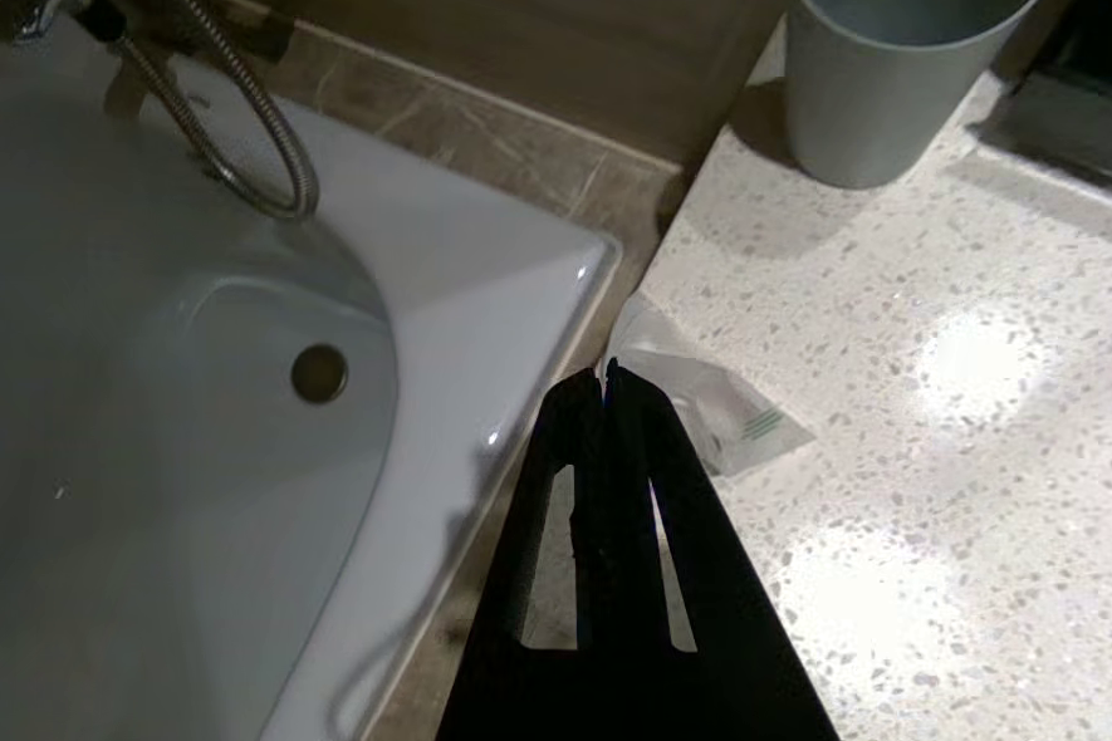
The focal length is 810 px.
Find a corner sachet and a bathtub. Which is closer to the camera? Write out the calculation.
Corner sachet: pixel (735, 415), depth ≈ 30.6 cm
Bathtub: pixel (47, 477), depth ≈ 108.5 cm
Comparison: 30.6 < 108.5
Closer to the camera: corner sachet
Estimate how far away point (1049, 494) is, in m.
0.30
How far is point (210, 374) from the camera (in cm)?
108.8
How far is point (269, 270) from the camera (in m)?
1.06
